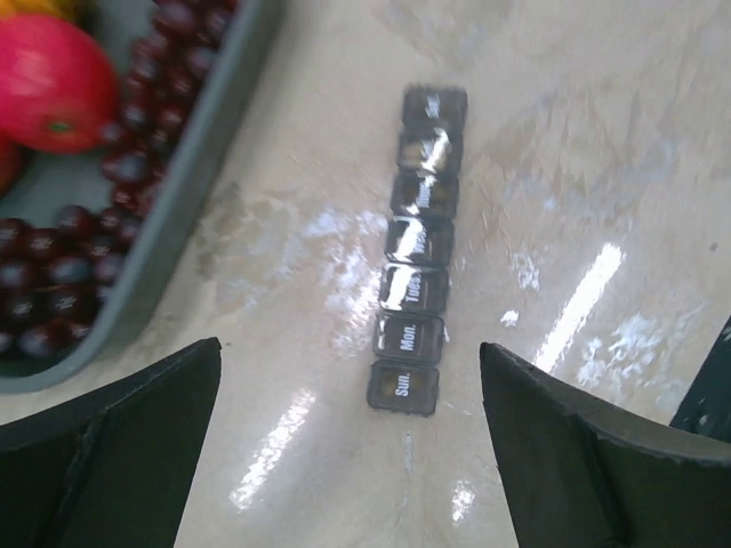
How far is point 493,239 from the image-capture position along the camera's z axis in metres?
0.281

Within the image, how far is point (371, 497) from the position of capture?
0.866ft

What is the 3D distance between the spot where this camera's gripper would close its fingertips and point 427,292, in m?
0.116

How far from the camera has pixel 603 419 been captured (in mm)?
83

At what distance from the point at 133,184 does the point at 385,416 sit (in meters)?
0.210

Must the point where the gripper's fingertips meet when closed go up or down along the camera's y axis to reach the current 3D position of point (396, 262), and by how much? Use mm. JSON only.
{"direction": "up", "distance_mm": 34}

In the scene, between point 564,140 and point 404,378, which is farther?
point 564,140

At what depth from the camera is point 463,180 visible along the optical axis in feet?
0.948

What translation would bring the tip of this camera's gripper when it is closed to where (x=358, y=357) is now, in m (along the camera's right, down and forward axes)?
(-0.001, 0.026, 0.129)

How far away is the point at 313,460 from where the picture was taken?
0.888ft

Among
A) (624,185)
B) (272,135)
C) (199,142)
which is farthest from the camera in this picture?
(272,135)

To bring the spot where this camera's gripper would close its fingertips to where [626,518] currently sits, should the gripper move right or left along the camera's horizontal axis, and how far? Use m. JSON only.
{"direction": "right", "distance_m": 0.046}

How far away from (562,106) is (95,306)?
1.035ft

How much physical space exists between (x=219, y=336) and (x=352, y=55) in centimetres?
21.3

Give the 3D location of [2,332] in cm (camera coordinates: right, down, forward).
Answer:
(-21.3, 3.2, 25.4)

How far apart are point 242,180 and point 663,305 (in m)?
0.279

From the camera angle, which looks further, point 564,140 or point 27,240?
point 564,140

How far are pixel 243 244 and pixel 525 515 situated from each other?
241mm

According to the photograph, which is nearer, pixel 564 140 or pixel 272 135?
pixel 564 140

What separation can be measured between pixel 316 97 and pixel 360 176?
0.219 ft

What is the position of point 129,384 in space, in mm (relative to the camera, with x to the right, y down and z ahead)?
(-55, 24, 100)

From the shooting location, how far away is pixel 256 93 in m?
0.314

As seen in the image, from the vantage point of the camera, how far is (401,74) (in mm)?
305

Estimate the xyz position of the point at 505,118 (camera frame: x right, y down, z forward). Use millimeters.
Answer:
(88, -105, 293)

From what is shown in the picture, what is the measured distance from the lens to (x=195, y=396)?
125 millimetres

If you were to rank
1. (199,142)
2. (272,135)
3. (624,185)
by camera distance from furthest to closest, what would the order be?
(272,135) > (624,185) > (199,142)

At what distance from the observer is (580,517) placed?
0.078 metres
